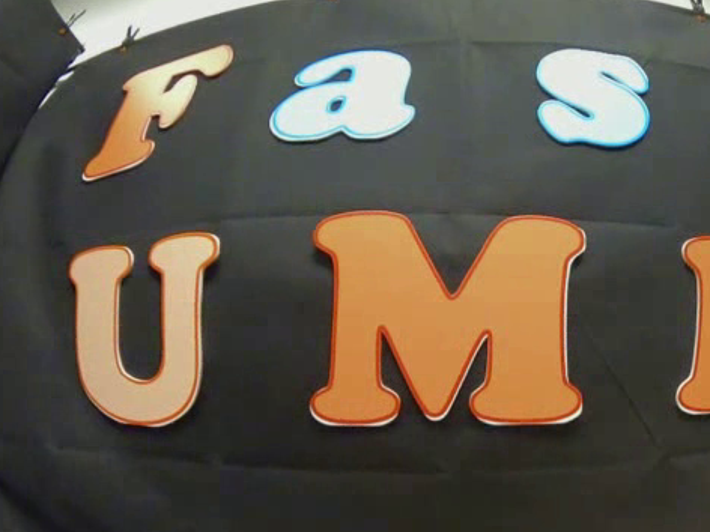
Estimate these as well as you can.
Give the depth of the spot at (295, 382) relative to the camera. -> 64.7 cm from the camera.
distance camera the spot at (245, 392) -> I'd say 65.6 cm.
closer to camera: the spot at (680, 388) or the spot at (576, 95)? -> The spot at (680, 388) is nearer the lens.
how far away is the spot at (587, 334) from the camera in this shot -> The depth is 58.5 cm.
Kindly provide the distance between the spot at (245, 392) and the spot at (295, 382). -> Just about 7.8 cm.
